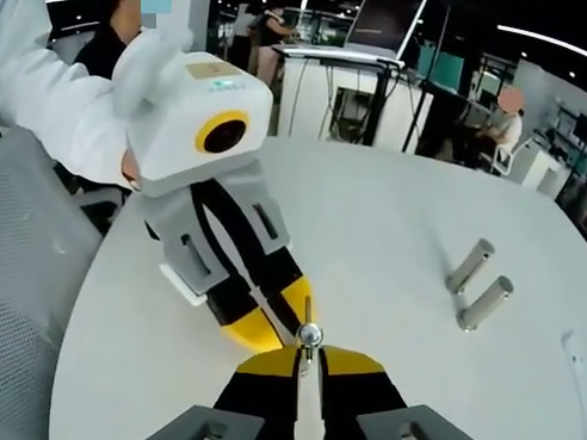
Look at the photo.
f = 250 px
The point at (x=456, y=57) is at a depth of 1.137 m.
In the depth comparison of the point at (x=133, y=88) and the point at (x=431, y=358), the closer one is the point at (x=133, y=88).
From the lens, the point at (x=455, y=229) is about 0.307 m away.
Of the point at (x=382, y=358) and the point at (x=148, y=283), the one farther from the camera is the point at (x=148, y=283).
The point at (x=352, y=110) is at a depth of 2.409 m.
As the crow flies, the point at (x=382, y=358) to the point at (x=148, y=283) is 0.207 m.
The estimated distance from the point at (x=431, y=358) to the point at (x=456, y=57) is 1.798 m.
